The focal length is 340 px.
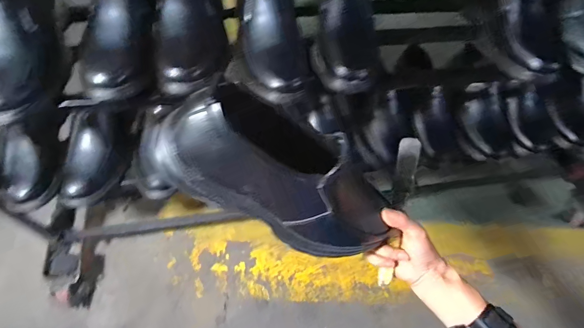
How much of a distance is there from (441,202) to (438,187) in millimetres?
58

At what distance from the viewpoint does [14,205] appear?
60.5 centimetres

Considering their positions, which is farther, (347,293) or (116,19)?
(347,293)

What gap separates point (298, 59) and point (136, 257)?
2.383 feet

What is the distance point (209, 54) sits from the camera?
48.3cm

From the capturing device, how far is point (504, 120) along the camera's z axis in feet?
2.417

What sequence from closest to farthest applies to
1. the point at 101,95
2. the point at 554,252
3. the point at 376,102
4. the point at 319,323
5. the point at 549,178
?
the point at 101,95
the point at 376,102
the point at 319,323
the point at 549,178
the point at 554,252

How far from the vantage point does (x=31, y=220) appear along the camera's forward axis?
0.777 m

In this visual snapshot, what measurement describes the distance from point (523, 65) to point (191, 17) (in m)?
0.505

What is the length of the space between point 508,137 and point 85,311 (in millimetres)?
1070

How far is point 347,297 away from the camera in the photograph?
924 mm

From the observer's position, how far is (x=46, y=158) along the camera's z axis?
24.67 inches

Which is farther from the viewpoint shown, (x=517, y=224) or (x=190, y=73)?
(x=517, y=224)

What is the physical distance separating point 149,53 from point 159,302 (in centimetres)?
66.8

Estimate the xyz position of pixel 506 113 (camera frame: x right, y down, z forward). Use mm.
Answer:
(469, -110, 739)

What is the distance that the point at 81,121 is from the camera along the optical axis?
63.7 centimetres

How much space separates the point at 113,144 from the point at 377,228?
52.5 cm

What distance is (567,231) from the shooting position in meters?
1.102

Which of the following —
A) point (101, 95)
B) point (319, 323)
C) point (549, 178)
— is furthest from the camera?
point (549, 178)

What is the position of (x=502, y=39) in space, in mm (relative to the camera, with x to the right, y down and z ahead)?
(338, -201, 543)

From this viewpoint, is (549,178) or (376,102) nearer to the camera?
(376,102)

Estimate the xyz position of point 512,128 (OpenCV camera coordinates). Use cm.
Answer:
(47.9, -7.7, 73.6)

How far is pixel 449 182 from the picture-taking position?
44.28 inches
